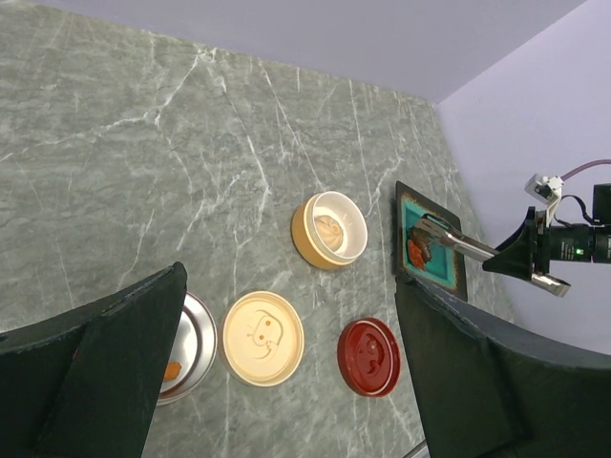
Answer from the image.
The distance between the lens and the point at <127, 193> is 45cm.
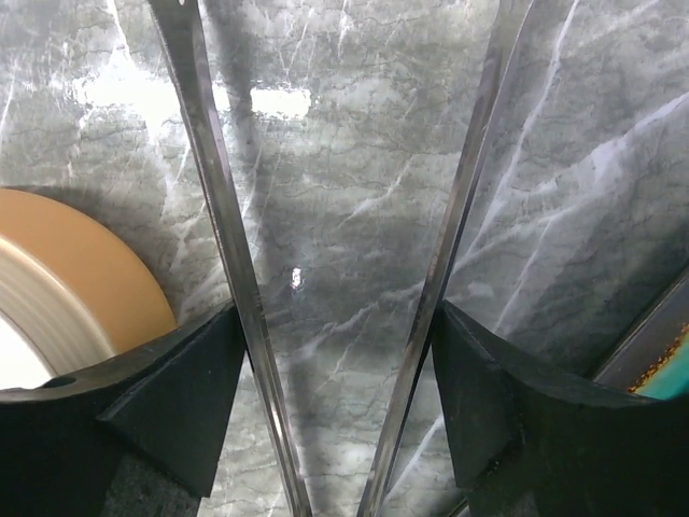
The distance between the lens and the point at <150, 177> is 14cm.
